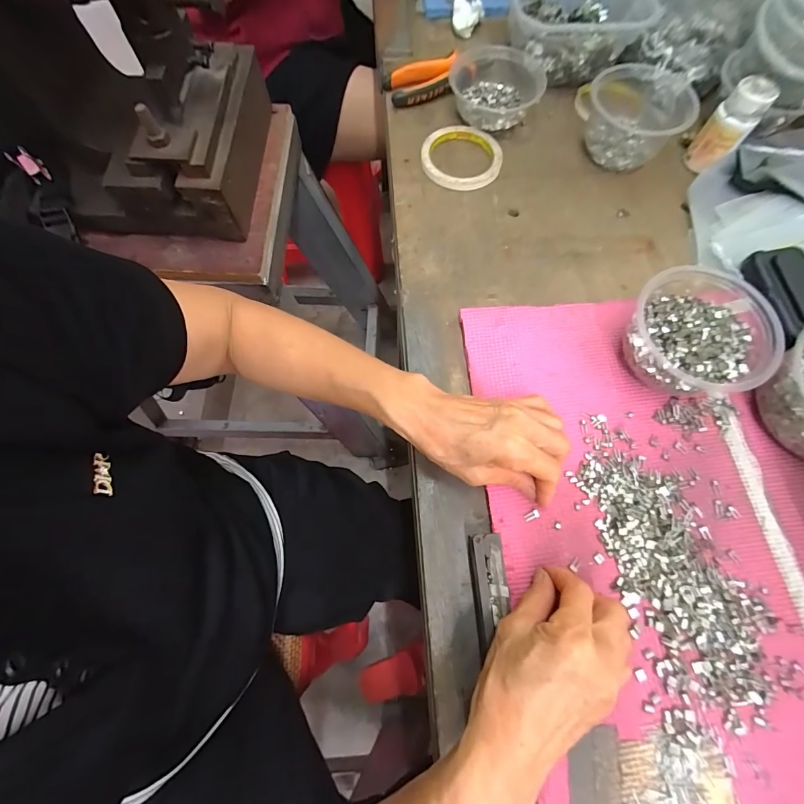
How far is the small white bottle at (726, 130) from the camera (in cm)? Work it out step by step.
Edges: (769, 79), (689, 170)
Physical span ~ 13.7 cm
Span in the image = sqrt((769 - 689)**2 + (170 - 79)**2) = 121 px
Focal length ~ 380 px
Depth = focal length * physical span / span in the image = 380 * 13.7 / 121 = 43.0 cm
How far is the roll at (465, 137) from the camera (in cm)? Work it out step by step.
Edges: (420, 158), (503, 158)
Physical span ~ 10.2 cm
Span in the image = 503 - 420 = 83 px
Depth = focal length * physical span / span in the image = 380 * 10.2 / 83 = 46.7 cm
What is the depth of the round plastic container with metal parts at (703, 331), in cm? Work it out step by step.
Edges: (622, 338), (784, 338)
Physical span ~ 14.6 cm
Span in the image = 784 - 622 = 162 px
Depth = focal length * physical span / span in the image = 380 * 14.6 / 162 = 34.2 cm
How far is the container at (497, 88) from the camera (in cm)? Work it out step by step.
Edges: (448, 80), (547, 80)
Physical span ~ 12.7 cm
Span in the image = 547 - 448 = 99 px
Depth = focal length * physical span / span in the image = 380 * 12.7 / 99 = 48.7 cm
